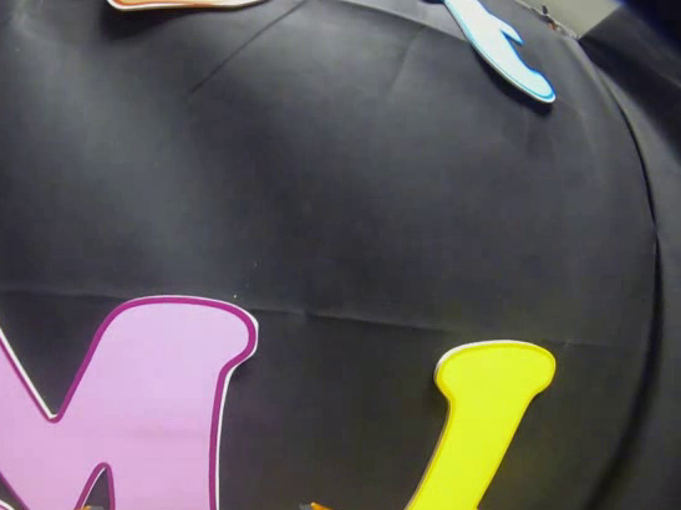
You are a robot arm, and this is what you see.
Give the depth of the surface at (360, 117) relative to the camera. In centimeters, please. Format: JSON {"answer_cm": 34.4}
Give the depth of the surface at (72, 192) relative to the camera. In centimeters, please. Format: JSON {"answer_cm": 26.5}
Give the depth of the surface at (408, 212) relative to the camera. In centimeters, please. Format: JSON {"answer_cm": 34.6}
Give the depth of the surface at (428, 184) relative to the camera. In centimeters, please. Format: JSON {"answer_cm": 35.6}
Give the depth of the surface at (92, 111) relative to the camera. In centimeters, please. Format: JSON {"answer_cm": 27.6}
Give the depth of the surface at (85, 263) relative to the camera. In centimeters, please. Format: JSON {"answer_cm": 26.2}
